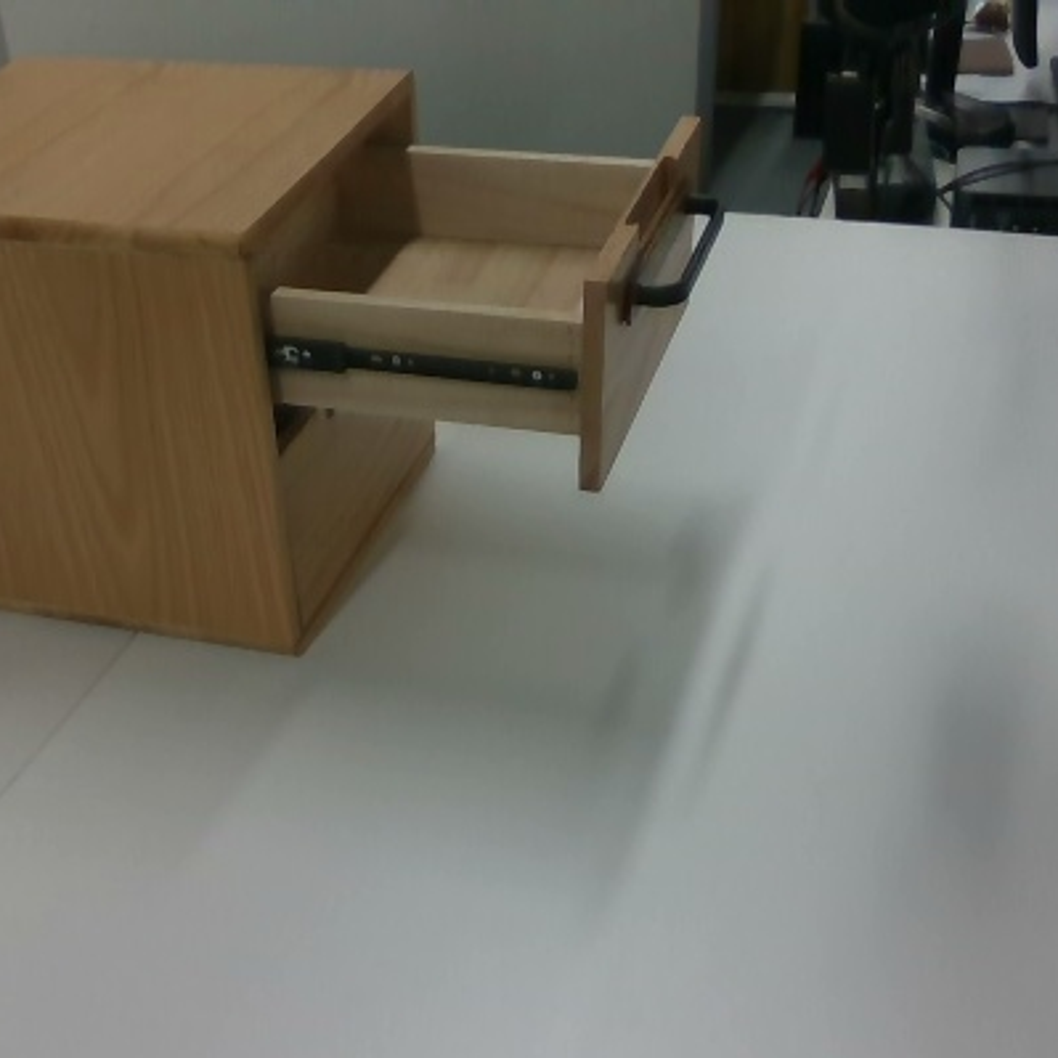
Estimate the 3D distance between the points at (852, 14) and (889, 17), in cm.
2.1
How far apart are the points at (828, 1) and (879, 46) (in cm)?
4.0
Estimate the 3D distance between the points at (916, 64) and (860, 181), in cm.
8.4
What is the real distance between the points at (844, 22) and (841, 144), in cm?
7.0
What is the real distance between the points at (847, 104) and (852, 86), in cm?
1.1
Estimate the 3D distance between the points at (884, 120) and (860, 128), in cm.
3.2
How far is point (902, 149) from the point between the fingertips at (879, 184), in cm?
4.1
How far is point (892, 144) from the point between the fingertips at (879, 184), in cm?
4.1
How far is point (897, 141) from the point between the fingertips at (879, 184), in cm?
4.2
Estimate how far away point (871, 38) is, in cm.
93.4
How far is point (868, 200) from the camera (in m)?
0.991
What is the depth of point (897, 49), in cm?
95.9
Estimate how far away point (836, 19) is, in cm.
94.1
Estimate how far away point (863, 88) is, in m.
0.924
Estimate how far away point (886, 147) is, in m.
1.058
